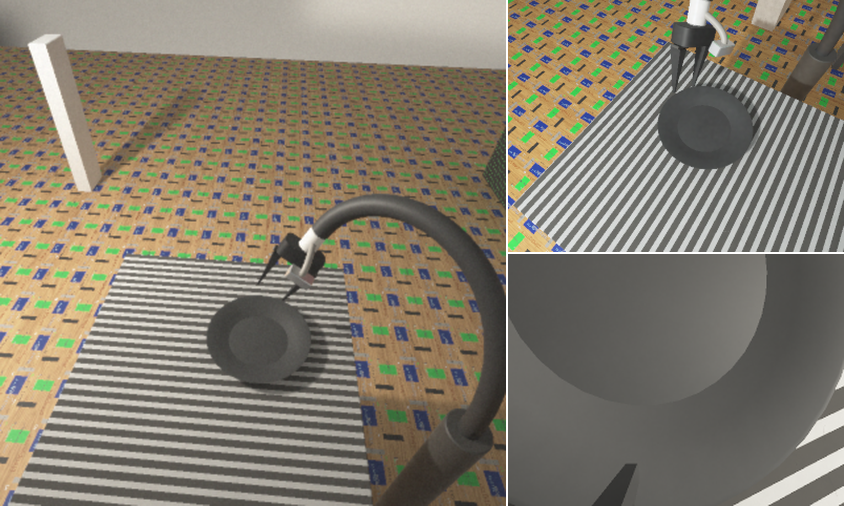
Input: Give me the depth of the point at (652, 354). Answer in centimetres.
Output: 19.3 centimetres
Input: What's the camera depth reading for the plate @ (592, 310)? Answer in centimetres.
Output: 18.1 centimetres
Input: What is the direct line distance between the plate @ (592, 310) and the point at (838, 324)? Answer in centimetres.
Output: 13.8 centimetres
